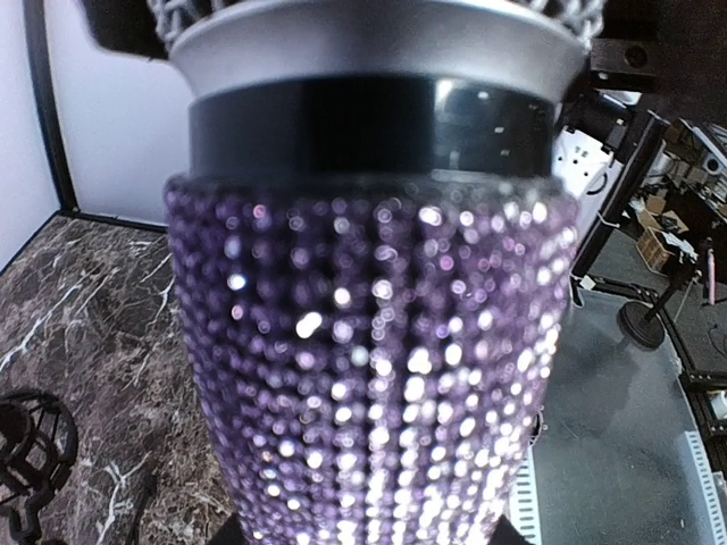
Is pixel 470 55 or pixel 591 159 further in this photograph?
pixel 591 159

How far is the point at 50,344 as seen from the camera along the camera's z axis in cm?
40.6

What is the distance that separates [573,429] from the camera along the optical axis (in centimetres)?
44.0

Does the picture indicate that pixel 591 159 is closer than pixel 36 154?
Yes

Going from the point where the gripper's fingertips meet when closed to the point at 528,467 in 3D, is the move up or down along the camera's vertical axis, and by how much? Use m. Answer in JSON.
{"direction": "down", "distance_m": 0.177}

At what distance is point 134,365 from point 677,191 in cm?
422.9

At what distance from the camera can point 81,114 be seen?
53.6 centimetres

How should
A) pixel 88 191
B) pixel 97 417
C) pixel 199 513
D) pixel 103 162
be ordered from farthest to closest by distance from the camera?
pixel 88 191 → pixel 103 162 → pixel 97 417 → pixel 199 513

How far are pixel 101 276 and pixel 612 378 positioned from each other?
81.4 centimetres

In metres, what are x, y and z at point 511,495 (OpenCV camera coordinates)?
(0.179, 0.251, 0.368)

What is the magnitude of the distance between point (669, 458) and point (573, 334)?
26.9 cm

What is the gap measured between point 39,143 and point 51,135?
2.9 cm

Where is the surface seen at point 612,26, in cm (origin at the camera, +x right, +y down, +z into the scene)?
(6.4, -6.1, 6.8)

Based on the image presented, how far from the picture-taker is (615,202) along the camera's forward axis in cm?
54.4

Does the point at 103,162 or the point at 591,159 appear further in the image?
the point at 103,162

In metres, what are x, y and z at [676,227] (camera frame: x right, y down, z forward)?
(2.776, -0.401, 2.538)

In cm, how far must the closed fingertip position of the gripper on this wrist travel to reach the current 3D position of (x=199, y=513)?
32.5

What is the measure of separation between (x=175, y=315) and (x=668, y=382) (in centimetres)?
81.3

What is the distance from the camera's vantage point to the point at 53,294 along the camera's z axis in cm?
46.4

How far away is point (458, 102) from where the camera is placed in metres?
0.046

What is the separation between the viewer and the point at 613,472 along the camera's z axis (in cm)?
39.2

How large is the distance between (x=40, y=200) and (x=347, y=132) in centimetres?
80.4

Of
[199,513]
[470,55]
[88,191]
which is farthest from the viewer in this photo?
[88,191]

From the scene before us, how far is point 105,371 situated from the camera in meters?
0.401

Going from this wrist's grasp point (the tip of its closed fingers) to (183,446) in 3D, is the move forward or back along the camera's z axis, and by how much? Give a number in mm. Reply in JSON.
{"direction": "forward", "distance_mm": 269}

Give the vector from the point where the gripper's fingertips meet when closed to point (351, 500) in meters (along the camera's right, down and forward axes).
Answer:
(-0.003, -0.018, -0.038)

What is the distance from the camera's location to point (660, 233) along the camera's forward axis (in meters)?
2.413
